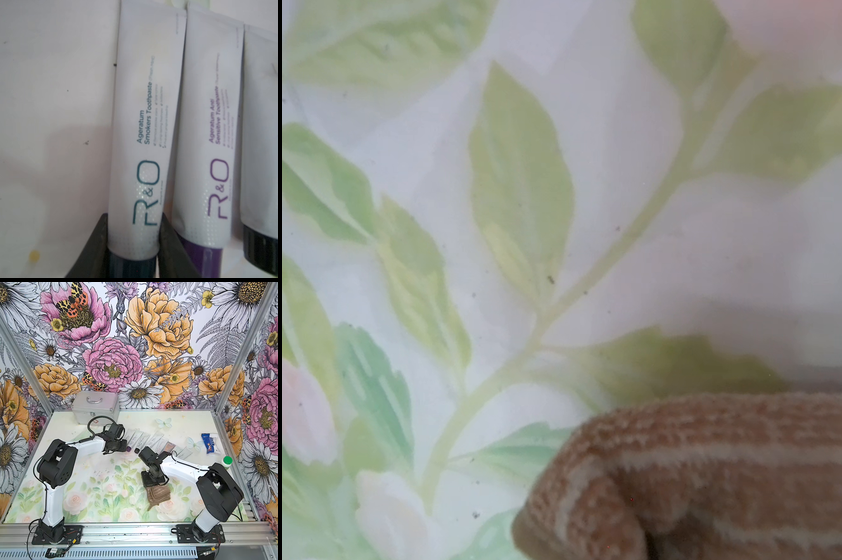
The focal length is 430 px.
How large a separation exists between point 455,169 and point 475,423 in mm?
69

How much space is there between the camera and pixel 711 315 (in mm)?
96

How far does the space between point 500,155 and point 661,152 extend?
3.7 centimetres

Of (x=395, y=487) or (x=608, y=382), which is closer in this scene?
(x=608, y=382)

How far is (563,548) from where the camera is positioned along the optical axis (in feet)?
0.246

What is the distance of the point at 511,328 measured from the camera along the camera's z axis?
0.117 meters

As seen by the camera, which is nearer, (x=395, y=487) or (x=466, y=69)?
(x=466, y=69)

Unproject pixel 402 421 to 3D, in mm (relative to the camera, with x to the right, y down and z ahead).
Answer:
(-50, 42, 143)

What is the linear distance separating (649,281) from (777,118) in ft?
0.136

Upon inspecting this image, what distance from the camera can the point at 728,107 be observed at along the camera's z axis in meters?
0.081

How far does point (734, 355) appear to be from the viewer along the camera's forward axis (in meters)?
0.096

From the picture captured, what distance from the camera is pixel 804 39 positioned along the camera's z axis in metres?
0.073

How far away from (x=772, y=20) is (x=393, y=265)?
0.105 m

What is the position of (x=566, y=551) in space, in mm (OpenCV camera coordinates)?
(1, 45, 74)

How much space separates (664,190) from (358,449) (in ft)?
0.433

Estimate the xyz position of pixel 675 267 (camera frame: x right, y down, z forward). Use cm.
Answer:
(2.7, -0.2, 9.5)

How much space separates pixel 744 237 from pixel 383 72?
90 mm

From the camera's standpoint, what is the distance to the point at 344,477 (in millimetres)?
162

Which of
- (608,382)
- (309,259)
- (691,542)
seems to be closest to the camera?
(691,542)

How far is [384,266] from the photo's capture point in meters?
0.125

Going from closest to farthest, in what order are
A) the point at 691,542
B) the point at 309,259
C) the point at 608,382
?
the point at 691,542 < the point at 608,382 < the point at 309,259

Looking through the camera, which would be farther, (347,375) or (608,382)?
(347,375)

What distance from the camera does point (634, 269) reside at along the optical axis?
0.099m
